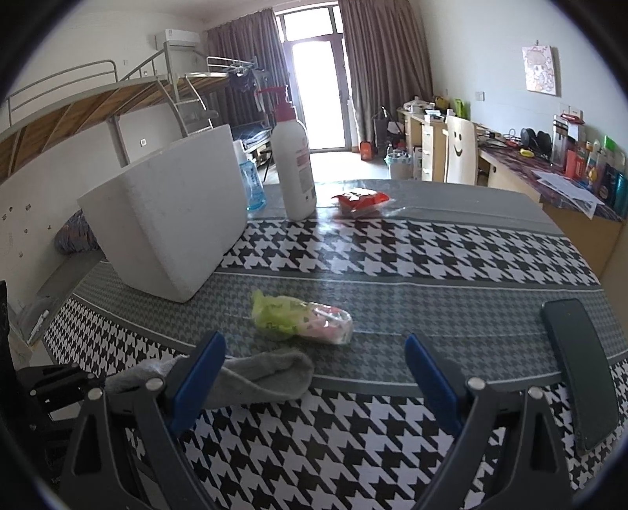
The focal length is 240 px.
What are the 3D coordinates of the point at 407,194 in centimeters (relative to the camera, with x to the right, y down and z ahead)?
(15.7, -12.4, 37.6)

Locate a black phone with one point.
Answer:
(581,369)

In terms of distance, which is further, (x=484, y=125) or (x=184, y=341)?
(x=484, y=125)

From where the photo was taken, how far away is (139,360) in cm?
18.6

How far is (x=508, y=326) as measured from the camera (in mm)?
160

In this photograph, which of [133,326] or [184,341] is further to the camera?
[133,326]

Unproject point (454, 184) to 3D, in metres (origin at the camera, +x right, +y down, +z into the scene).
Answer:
(0.276, -0.163, 0.398)

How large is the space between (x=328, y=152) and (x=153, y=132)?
2.647 m

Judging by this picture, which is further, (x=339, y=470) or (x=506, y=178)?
(x=506, y=178)

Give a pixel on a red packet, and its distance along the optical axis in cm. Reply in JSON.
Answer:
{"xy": [361, 202], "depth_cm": 32.1}

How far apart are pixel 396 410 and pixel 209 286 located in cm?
23.3

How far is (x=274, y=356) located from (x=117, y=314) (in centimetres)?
25.2

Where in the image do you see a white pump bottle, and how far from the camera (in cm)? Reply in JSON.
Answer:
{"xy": [294, 165], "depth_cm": 30.0}

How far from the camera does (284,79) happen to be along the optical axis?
274.8cm

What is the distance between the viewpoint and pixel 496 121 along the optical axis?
1144mm

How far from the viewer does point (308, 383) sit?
0.160 meters

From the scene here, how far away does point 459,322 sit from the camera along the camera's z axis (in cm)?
17.7

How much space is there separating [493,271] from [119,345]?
436 millimetres

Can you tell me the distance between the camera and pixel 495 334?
15.9cm

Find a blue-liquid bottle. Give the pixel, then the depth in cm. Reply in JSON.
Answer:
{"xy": [251, 184], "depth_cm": 37.7}

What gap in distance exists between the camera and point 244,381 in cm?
13.4
